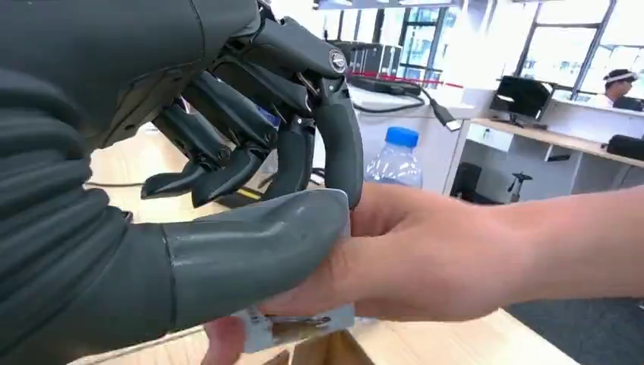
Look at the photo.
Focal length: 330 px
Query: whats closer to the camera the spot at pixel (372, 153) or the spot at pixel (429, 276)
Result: The spot at pixel (429, 276)
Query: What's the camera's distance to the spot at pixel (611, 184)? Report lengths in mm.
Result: Approximately 2108 mm
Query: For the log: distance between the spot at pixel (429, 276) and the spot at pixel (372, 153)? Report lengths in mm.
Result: Approximately 247 mm
